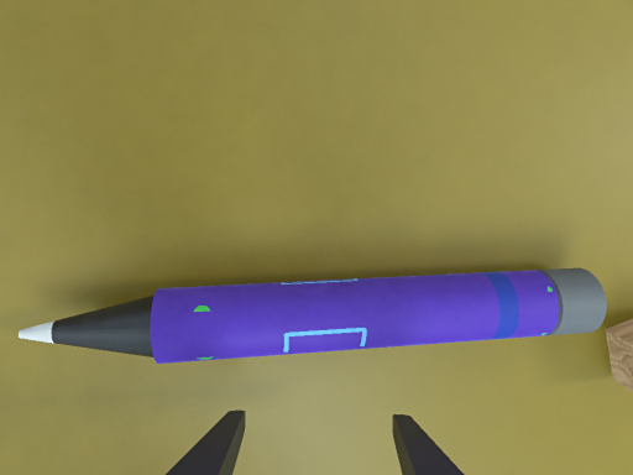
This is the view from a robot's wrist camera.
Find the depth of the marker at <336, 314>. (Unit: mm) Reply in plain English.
It's 93 millimetres away.
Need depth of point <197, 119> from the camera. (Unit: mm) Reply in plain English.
The camera is 95 millimetres from point <197, 119>.
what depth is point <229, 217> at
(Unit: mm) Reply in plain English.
I'd estimate 101 millimetres.
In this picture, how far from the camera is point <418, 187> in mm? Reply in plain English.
The depth is 106 millimetres.
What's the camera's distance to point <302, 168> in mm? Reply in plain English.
Around 101 millimetres.
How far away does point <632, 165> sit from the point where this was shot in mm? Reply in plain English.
Point <632, 165> sits about 113 millimetres away.
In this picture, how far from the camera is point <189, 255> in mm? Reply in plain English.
Its depth is about 101 millimetres.
